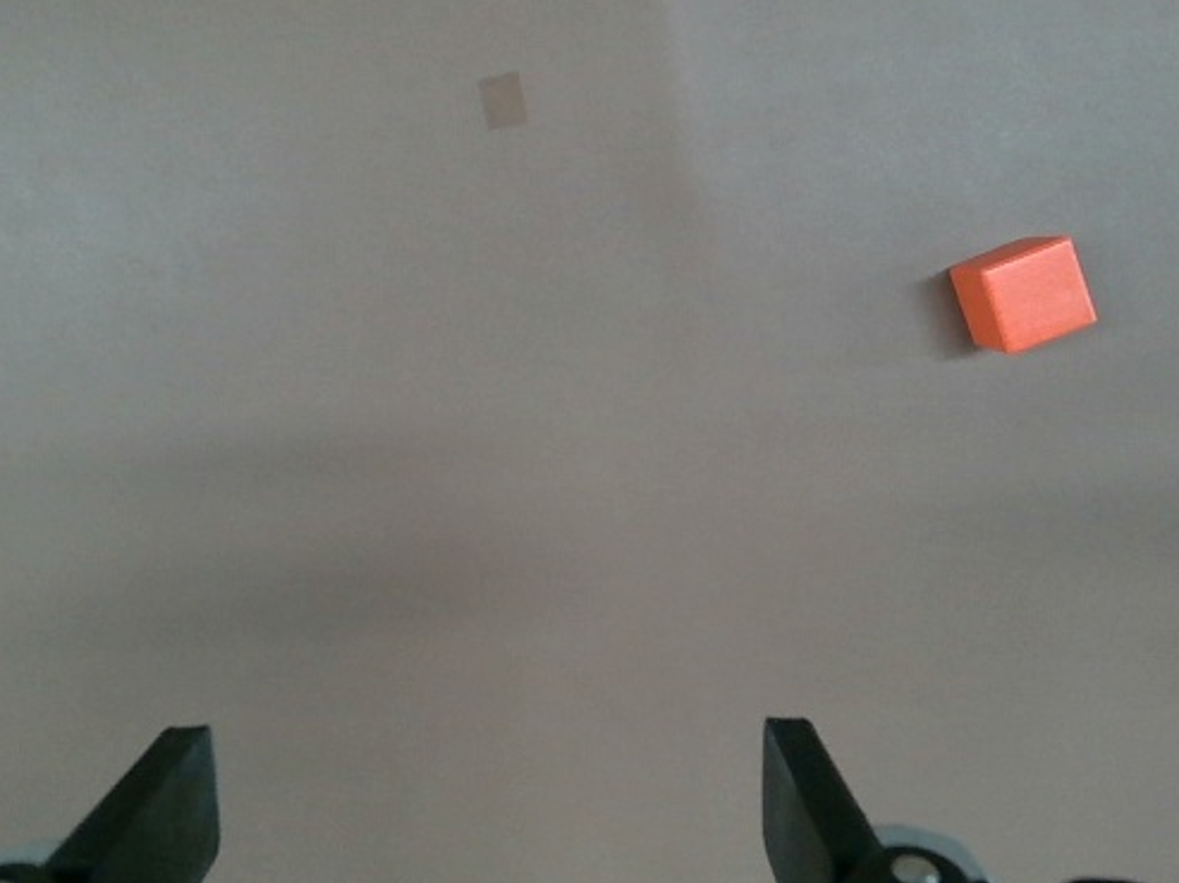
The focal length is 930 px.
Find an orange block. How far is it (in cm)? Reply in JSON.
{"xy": [1019, 293], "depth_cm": 48.5}
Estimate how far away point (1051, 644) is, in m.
0.558
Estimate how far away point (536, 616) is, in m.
0.574
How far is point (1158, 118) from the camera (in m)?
0.514
